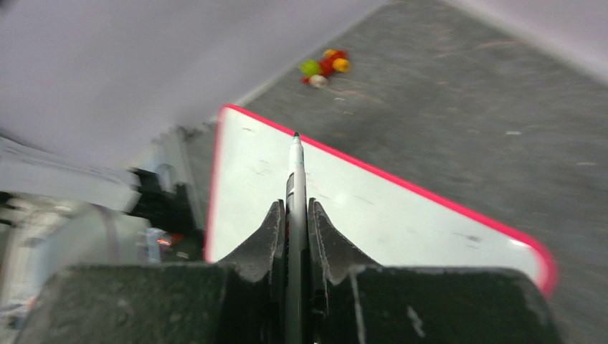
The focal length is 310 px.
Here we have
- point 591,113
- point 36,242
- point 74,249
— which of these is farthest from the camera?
point 36,242

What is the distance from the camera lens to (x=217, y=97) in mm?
851

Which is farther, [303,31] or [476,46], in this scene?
[303,31]

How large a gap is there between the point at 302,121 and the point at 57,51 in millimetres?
523

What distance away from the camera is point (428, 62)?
0.615m

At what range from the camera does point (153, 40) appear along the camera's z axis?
27.01 inches

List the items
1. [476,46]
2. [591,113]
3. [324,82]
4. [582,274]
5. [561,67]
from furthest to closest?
[324,82]
[476,46]
[561,67]
[591,113]
[582,274]

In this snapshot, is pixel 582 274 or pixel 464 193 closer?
pixel 582 274

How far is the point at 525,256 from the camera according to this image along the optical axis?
0.221 meters

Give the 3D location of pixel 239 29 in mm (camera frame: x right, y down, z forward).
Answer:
(-153, -347, 743)

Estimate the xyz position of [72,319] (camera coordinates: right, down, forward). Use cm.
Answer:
(-2.3, 1.4, 3.0)

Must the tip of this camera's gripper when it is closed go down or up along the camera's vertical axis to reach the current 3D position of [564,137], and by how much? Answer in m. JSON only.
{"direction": "up", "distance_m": 0.069}

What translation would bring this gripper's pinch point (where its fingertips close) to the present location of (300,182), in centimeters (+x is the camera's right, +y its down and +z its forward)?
(0.0, -1.2, 0.2)

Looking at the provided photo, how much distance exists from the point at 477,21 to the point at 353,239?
0.564 meters

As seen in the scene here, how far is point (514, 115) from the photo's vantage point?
49.5cm

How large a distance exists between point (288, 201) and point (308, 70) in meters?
0.598

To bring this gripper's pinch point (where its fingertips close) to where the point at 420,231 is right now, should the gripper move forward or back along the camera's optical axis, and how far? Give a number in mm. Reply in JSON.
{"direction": "forward", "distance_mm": 123}

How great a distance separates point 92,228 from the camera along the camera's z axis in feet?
2.511

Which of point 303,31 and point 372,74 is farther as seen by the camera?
point 303,31

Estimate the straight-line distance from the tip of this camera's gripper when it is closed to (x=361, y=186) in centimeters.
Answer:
17.0

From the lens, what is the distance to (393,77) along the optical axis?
632mm

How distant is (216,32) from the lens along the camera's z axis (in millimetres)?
727

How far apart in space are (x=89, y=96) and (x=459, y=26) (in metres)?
0.830

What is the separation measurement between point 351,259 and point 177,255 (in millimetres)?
618

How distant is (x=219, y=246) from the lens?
52.1 centimetres

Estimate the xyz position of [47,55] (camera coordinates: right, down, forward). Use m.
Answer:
(-0.519, -0.240, 0.626)

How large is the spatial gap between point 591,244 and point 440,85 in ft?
1.098
